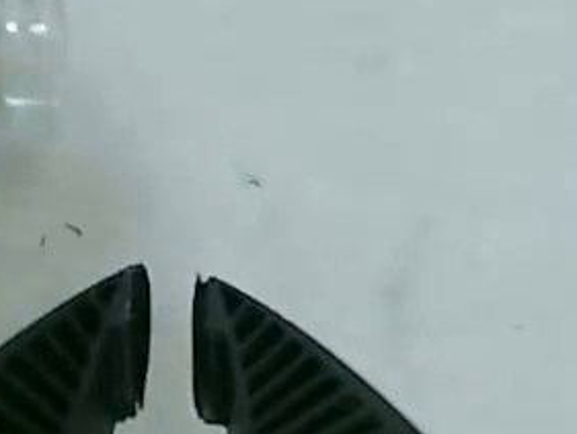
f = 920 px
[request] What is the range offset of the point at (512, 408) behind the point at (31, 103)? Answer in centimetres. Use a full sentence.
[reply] Compared with the point at (31, 103), the point at (512, 408) is farther from the lens by 3.1 cm.
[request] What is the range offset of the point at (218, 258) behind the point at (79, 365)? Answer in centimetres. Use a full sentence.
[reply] Compared with the point at (79, 365), the point at (218, 258) is farther from the lens by 5.2 cm.
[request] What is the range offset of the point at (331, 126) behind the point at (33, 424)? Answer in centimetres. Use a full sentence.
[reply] Compared with the point at (33, 424), the point at (331, 126) is farther from the lens by 6.1 cm.
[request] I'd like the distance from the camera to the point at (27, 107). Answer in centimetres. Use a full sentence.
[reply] Relative to the camera, the point at (27, 107) sits at a depth of 15.4 cm.
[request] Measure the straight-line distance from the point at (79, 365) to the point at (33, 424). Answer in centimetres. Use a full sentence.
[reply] The point at (79, 365) and the point at (33, 424) sit about 1.3 cm from each other.
